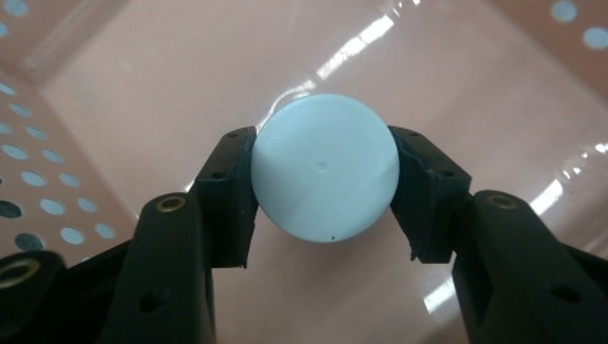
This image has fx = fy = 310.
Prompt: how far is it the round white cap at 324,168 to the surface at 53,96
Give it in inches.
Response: 6.4 inches.

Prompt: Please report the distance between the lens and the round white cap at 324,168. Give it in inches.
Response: 3.6 inches.

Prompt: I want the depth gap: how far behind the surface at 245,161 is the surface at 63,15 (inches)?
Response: 2.7 inches.

